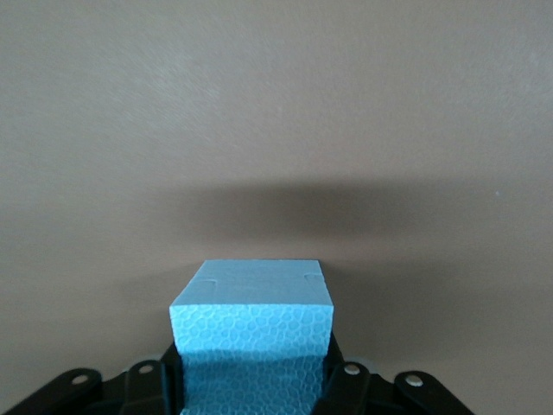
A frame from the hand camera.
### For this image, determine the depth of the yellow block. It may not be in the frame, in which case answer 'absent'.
absent

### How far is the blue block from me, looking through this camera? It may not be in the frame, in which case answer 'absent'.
About 125 mm

